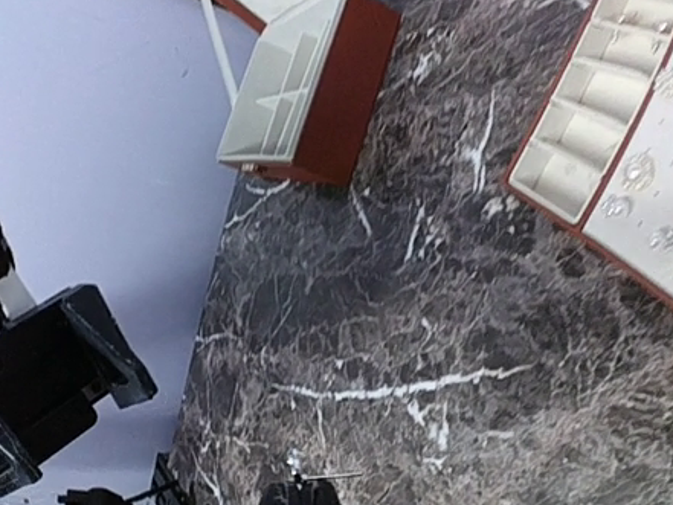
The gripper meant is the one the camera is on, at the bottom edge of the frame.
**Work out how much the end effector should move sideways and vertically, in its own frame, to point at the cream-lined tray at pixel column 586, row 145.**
right 13.8 cm and up 3.1 cm

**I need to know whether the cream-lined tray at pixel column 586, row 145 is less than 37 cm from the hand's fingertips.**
yes

